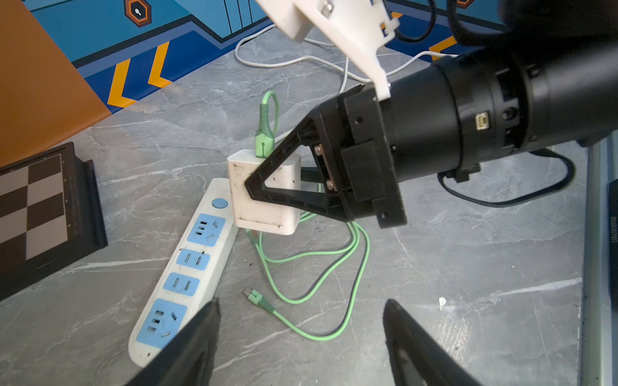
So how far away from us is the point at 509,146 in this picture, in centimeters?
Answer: 10.6 cm
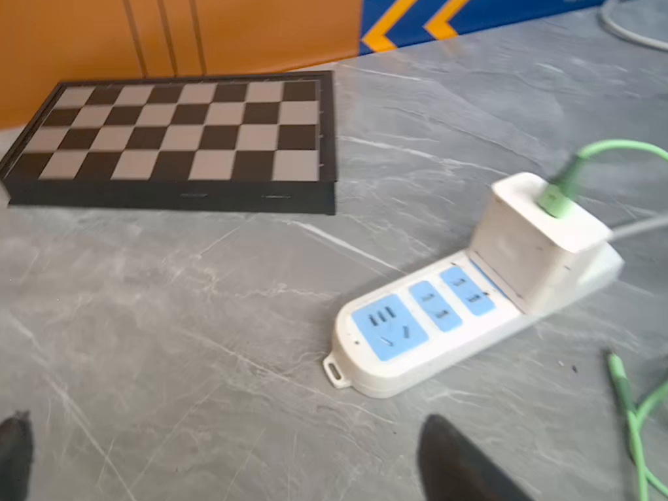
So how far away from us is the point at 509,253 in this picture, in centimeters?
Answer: 29.3 cm
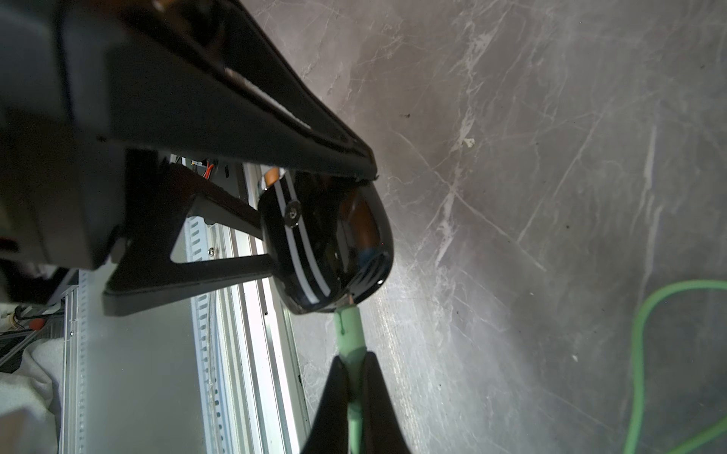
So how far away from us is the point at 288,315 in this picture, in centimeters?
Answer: 24.8 cm
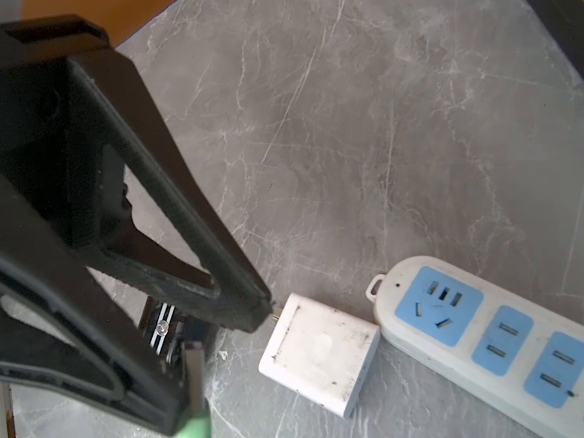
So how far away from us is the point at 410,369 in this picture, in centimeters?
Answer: 26.4 cm
